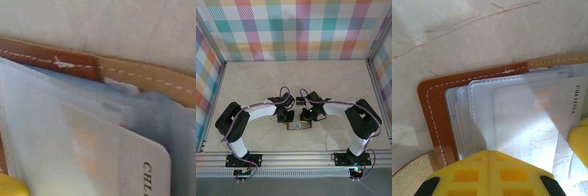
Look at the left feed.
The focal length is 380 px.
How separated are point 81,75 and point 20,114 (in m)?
0.03

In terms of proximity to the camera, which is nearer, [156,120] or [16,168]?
[156,120]

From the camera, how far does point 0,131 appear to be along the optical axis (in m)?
0.13

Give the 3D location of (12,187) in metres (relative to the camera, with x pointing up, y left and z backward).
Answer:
(-0.028, 0.026, -0.121)

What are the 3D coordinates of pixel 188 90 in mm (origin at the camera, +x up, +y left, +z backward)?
(2, -18, -76)

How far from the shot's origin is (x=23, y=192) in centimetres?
12.2

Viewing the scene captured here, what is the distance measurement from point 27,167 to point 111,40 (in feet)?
0.17

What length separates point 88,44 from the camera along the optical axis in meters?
0.10

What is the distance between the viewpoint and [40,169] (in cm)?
11.6

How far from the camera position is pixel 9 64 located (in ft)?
0.37

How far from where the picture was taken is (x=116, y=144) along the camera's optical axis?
0.08 m

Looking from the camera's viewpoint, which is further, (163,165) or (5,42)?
(5,42)

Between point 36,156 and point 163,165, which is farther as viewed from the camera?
point 36,156

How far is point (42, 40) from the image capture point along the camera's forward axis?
113 mm

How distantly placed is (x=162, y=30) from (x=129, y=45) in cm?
1.0

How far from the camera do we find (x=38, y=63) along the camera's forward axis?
109 mm

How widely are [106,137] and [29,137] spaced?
0.04m

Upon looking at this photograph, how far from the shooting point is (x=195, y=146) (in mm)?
73

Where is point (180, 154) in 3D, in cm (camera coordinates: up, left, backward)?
(-1.2, -1.7, -7.7)
